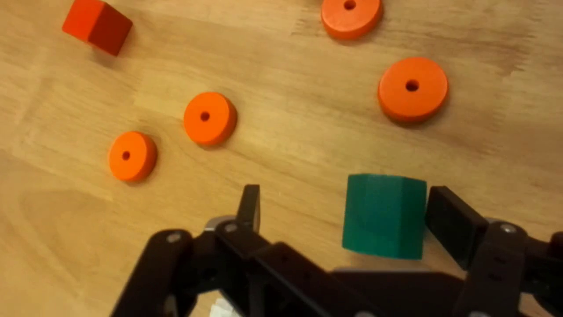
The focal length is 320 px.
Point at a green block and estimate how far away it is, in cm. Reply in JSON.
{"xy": [385, 197], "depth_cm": 15.2}
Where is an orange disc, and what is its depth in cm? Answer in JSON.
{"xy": [413, 84], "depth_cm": 18.3}
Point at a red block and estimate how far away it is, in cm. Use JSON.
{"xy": [96, 24], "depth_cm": 24.2}
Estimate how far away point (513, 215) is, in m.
0.16
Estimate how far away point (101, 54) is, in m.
0.27
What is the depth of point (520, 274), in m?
0.09
